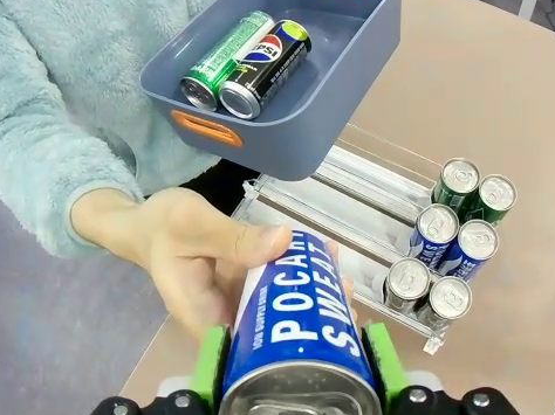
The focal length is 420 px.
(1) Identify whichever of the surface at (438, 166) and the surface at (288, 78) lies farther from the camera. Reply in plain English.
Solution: Between the surface at (288, 78) and the surface at (438, 166), the one that lies farther from the camera is the surface at (438, 166).
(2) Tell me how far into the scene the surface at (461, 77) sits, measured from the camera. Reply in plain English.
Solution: Along the camera's viewing axis, the surface at (461, 77) is 737 millimeters out.
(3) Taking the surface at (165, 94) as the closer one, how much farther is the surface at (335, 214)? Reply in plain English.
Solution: Measured from the camera, the surface at (335, 214) sits behind the surface at (165, 94) by 225 millimeters.
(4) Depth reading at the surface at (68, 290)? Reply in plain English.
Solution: The surface at (68, 290) lies at roughly 1673 millimeters from the camera.
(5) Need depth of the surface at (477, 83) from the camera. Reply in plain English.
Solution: Relative to the camera, the surface at (477, 83) sits at a depth of 726 millimeters.
